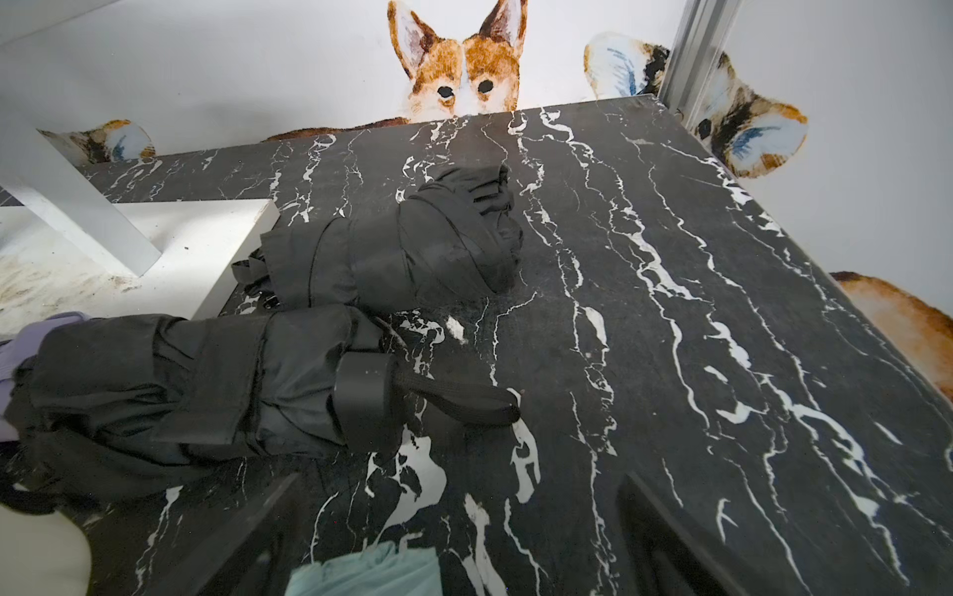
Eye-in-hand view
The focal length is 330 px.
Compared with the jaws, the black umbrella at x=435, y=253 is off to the left.
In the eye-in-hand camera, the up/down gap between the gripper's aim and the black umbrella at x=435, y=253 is 2.8 cm up.
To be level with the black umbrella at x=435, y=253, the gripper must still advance 11.4 cm.
